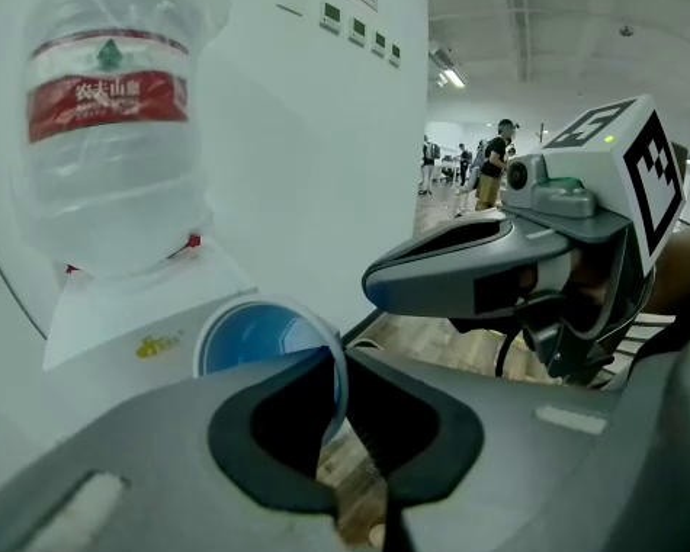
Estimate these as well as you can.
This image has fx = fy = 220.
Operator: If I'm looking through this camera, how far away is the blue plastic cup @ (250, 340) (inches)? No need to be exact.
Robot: 5in
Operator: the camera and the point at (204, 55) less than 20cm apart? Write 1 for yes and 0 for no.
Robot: 0
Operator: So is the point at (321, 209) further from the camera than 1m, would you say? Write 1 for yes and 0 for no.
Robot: 0
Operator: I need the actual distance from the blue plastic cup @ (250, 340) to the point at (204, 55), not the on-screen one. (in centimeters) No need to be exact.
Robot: 56cm
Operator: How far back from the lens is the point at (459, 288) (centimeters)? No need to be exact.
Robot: 10cm
